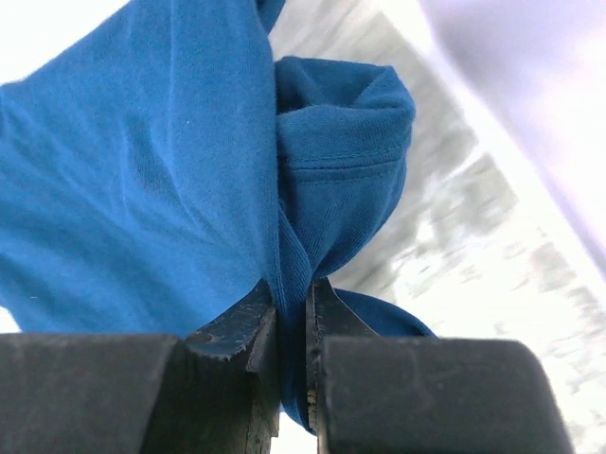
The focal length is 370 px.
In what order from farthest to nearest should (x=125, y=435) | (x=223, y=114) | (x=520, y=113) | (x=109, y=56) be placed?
(x=520, y=113)
(x=109, y=56)
(x=223, y=114)
(x=125, y=435)

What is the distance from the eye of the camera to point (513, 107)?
22.0 cm

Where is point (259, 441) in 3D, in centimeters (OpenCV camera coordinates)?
(-1.0, 4.4, 7.5)

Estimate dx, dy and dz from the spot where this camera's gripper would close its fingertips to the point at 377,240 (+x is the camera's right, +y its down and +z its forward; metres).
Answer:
(0.046, -0.009, 0.078)

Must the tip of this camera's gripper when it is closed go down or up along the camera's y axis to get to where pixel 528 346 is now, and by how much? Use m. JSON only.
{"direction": "down", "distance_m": 0.062}

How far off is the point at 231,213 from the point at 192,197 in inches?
0.86

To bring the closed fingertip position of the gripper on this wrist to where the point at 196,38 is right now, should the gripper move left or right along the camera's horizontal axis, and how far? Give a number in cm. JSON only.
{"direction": "left", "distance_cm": 3.8}

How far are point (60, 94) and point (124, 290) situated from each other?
113 millimetres

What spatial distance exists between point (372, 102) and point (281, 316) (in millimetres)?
85

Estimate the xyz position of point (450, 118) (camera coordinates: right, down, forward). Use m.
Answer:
(0.081, -0.062, 0.216)

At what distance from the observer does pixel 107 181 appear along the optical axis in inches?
7.85

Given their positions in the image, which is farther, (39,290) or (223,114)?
(39,290)

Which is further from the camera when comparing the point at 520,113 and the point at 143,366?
the point at 520,113

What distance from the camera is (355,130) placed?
0.13 meters

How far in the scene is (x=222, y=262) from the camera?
0.572 ft

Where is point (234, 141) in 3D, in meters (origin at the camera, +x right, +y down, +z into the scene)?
(-0.026, -0.029, 0.129)

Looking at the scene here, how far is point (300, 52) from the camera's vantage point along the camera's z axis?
0.21m

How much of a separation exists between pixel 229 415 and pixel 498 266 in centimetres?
22.1

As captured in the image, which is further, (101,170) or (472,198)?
(472,198)

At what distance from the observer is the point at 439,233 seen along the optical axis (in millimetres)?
227

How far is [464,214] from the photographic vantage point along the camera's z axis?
226 millimetres

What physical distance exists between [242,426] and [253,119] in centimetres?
9.6

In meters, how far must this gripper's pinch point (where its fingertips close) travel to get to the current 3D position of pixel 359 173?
0.05

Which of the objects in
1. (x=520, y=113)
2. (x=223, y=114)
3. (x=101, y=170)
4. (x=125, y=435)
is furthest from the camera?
(x=520, y=113)

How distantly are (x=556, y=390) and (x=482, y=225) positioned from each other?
0.13m

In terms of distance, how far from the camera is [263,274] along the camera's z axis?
4.54 inches

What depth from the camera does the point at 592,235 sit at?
23.2 cm
